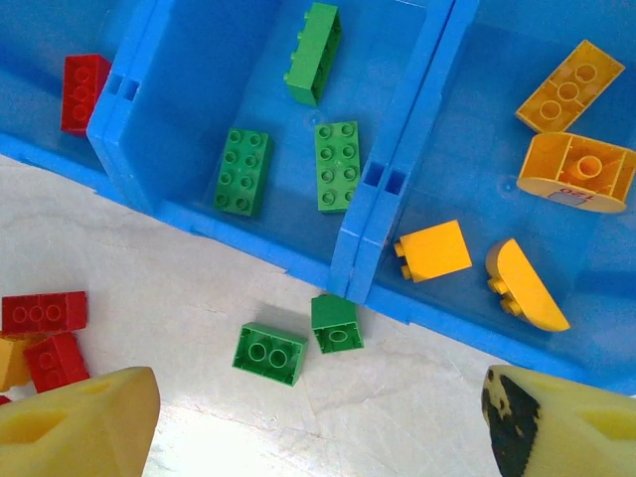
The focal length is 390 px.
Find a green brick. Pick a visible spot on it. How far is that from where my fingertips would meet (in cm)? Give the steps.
Where the fingertips would meet: pixel (319, 387), depth ≈ 9.3 cm
Green brick: pixel (270, 353), depth ≈ 28.2 cm
Ahead = object depth - fingertip depth = 28.2 - 9.3 = 18.9 cm
Right of the fingertips ≈ -3.2 cm
Down from the fingertips ≈ 4.7 cm
Straight-line distance = √(ahead² + right² + down²) = √(18.9² + (-3.2)² + 4.7²) = 19.7 cm
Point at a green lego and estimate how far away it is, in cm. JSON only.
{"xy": [319, 40], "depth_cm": 27.6}
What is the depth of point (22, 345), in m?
0.317
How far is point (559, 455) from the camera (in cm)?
6.5
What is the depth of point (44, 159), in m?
0.289
